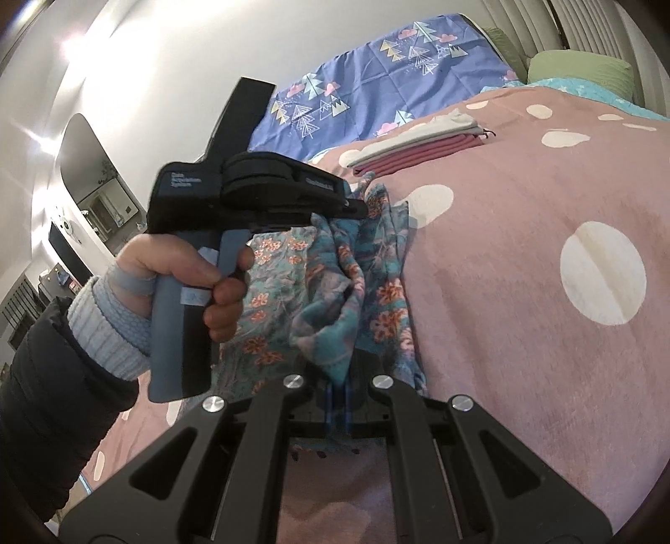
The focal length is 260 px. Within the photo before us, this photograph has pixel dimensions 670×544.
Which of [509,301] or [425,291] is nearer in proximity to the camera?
[509,301]

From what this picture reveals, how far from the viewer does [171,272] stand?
0.398 feet

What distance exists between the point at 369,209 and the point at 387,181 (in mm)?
102

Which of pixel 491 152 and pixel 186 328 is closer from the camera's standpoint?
pixel 186 328

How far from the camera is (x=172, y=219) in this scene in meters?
0.115

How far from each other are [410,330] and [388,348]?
0.017 m

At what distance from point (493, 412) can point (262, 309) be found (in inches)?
7.72

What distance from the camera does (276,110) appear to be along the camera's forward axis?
1047mm

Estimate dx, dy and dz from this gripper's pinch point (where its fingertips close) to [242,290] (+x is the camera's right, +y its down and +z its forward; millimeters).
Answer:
(-58, -22, 21)

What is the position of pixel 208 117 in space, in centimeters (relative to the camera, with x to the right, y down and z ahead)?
(-77.3, -89.4, 122.8)

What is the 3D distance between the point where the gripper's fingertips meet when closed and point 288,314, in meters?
0.081

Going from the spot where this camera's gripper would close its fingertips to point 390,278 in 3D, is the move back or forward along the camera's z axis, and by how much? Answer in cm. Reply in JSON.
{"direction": "forward", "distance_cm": 4.9}

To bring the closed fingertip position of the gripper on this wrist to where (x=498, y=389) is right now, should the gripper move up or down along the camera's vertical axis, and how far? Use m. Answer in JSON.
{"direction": "down", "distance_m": 0.024}

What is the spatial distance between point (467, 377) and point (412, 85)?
1.113m

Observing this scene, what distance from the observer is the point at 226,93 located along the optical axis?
1128mm

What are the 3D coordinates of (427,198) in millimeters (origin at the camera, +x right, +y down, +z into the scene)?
(93, -69, 245)

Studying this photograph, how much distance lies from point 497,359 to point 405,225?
0.143 meters

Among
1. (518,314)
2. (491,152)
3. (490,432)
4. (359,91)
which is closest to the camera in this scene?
(490,432)

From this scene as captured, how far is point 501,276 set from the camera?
0.136 m

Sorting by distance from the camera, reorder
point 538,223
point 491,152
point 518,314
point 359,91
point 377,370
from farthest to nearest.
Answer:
point 359,91 > point 491,152 > point 538,223 > point 518,314 > point 377,370

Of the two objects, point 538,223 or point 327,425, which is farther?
point 538,223

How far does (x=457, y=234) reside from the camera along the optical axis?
7.14 inches

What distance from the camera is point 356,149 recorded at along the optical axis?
0.666 meters

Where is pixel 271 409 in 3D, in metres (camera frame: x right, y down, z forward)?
(-0.019, 0.043, 0.066)

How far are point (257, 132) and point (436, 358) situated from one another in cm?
129.1

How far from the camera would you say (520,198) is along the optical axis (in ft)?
0.534

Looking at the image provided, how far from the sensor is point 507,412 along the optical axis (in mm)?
85
